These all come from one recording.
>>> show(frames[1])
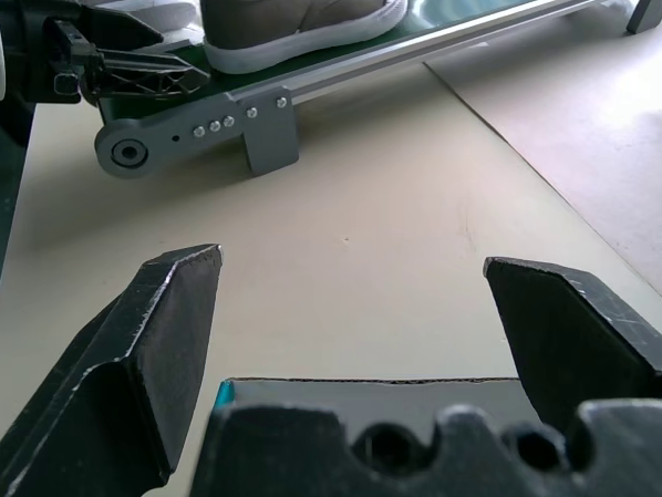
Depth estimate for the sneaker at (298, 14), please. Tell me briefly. Approximately 26.9 cm.
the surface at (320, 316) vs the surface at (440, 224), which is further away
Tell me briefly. Probably the surface at (440, 224).
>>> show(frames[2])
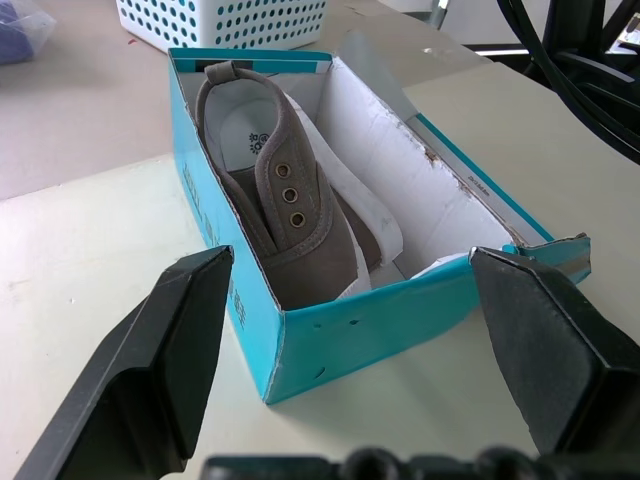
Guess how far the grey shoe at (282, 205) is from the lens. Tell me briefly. Somewhere near 20.3 cm.
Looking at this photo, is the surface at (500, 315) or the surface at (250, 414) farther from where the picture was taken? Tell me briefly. Probably the surface at (250, 414).
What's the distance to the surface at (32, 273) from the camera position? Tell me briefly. It's about 22.3 cm away.
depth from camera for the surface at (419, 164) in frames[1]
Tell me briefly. I'd say 35.0 cm.
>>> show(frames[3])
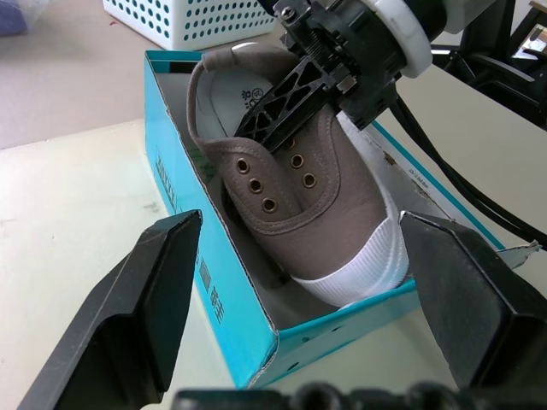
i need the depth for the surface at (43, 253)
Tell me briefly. Approximately 20.5 cm.
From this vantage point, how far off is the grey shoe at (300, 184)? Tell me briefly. 17.2 cm.
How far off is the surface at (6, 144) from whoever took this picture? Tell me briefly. About 26.1 cm.
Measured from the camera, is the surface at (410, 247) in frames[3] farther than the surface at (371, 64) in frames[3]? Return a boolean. False
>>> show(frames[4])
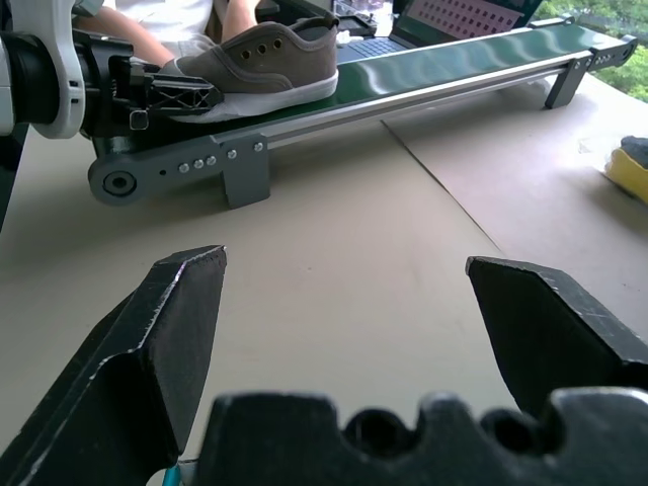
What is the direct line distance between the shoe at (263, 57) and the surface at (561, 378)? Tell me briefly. Around 28.0 cm.
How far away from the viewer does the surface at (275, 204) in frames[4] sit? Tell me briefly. Estimated at 35.0 cm.
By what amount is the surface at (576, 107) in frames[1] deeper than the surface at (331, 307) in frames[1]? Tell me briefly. Depth difference is 13.0 cm.
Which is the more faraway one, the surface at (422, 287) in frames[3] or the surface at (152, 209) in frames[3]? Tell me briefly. I'd go with the surface at (152, 209) in frames[3].
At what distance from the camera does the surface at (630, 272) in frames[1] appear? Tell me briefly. Depth: 27.0 cm.
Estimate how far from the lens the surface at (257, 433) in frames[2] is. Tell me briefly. About 18.4 cm from the camera.
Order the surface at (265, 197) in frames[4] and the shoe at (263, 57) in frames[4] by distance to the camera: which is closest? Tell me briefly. That would be the shoe at (263, 57) in frames[4].
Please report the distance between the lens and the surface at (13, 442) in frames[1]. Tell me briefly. It's roughly 5.1 cm from the lens.
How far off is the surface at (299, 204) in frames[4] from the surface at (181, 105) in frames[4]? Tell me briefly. I get 12.8 cm.
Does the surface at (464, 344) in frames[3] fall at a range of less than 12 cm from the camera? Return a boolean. True
